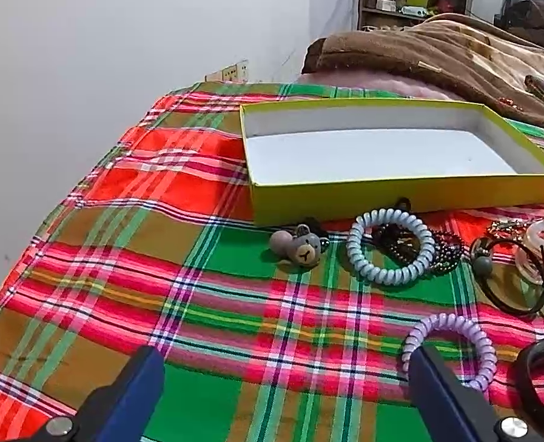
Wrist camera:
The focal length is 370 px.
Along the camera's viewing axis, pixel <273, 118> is 35.9 cm out.
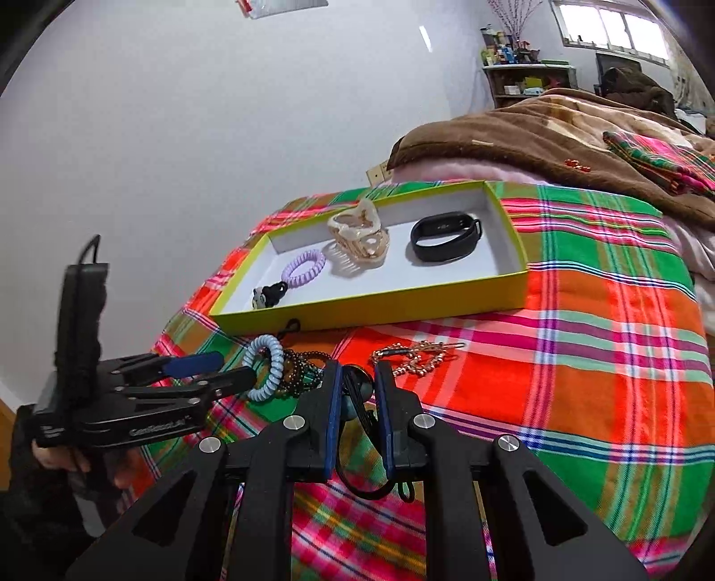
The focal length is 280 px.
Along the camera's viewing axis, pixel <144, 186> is 64.1 cm out.
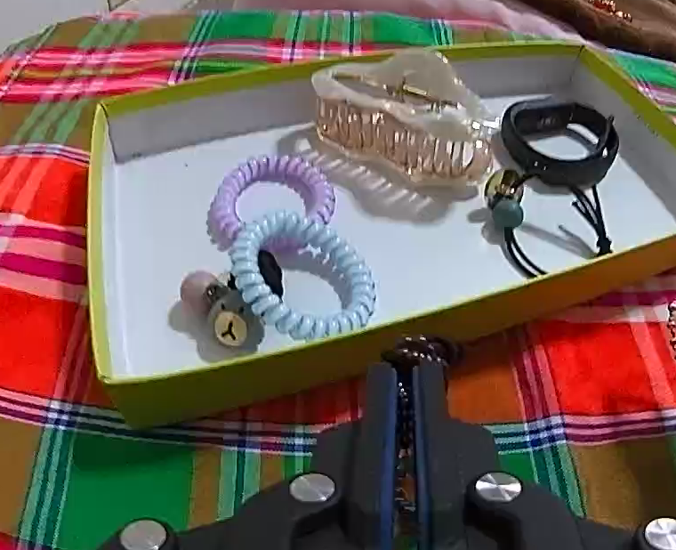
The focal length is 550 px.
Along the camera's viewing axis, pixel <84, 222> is 22.5 cm out.
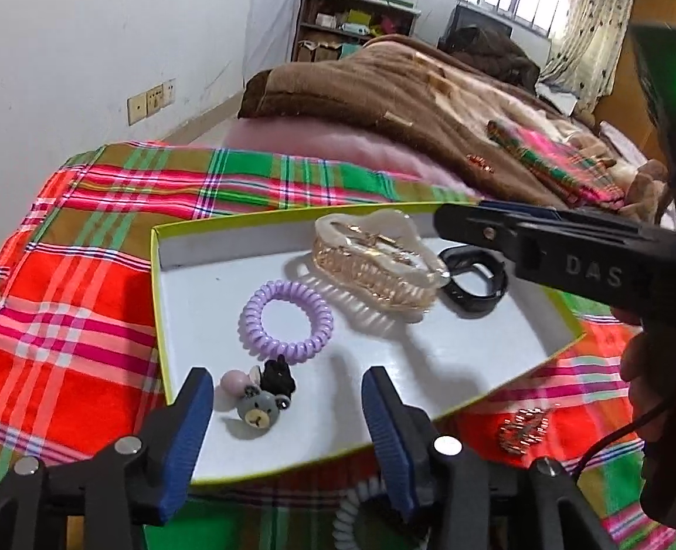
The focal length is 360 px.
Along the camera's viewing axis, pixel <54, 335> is 15.4 cm out.
